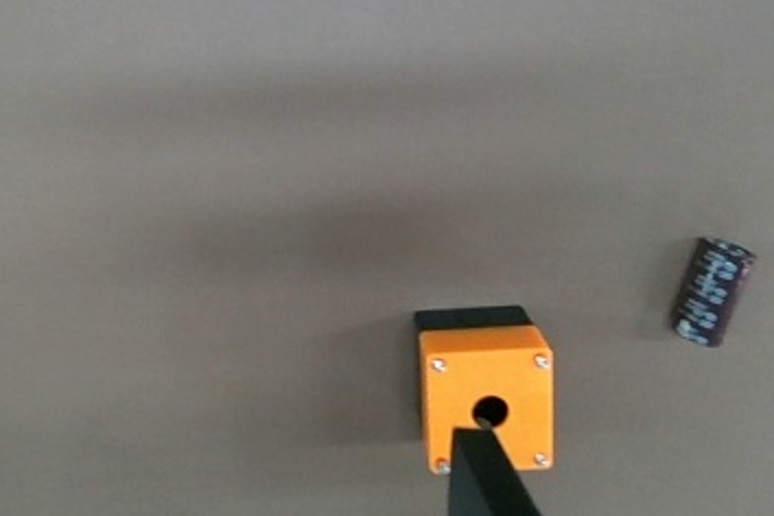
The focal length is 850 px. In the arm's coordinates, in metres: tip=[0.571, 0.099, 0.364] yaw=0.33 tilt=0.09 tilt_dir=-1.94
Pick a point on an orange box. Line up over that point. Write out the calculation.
Orange box: pixel (486, 357)
Where the gripper would land: (276, 129)
Gap right in the image ~ 0.120 m
Gap up in the image ~ -0.124 m
Image right, in the arm's axes = (cos(yaw), sin(yaw)) = (cos(0.33), sin(0.33)) = (0.946, 0.324)
Image up, in the arm's axes = (-sin(yaw), cos(yaw)) = (-0.324, 0.946)
Move = gap right * image right + gap up * image up = 0.120 * (0.946, 0.324) + (-0.124) * (-0.324, 0.946) = (0.154, -0.078) m
Goal = tip + move = (0.571, 0.099) + (0.154, -0.078) = (0.725, 0.021) m
Distance to move = sqrt(0.154**2 + (-0.078)**2) = 0.173 m
Lined up to begin with (within 0.02 m)? 0.173 >= 0.02, so no
